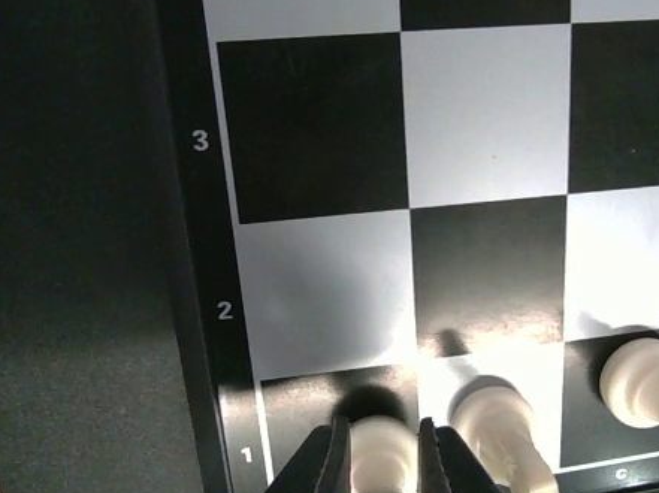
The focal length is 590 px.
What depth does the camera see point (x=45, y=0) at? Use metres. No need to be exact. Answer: Depth: 0.11 metres.
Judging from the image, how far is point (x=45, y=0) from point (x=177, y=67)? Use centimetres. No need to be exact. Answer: That's roughly 3 centimetres.
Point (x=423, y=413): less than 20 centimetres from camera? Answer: yes
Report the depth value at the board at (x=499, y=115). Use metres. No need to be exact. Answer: Close to 0.11 metres.
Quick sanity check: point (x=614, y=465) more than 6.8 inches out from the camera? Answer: no
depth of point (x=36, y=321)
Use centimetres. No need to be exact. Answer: Roughly 13 centimetres.
